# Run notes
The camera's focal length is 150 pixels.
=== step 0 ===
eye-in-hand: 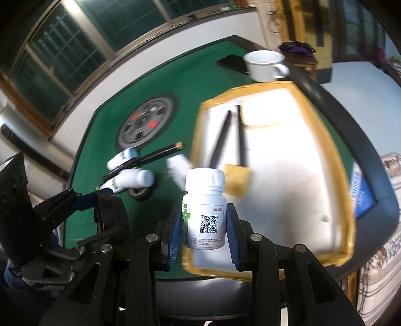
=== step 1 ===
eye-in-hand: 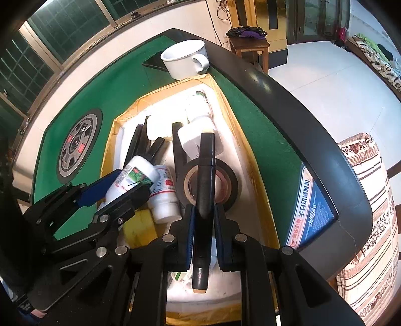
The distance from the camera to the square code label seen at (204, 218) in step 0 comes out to 99 millimeters.
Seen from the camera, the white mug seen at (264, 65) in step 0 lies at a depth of 243 millimeters.
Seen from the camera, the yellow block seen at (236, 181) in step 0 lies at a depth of 182 millimeters.
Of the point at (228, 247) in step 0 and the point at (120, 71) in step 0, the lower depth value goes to the point at (228, 247) in step 0.
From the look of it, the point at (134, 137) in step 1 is 228 millimeters from the camera.
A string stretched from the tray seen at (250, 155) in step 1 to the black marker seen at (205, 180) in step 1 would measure 45 millimeters.
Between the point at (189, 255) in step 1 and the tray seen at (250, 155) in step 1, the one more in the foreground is the point at (189, 255) in step 1.
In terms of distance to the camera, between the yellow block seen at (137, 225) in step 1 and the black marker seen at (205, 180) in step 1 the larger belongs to the yellow block.
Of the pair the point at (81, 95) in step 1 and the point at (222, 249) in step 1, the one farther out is the point at (81, 95) in step 1.
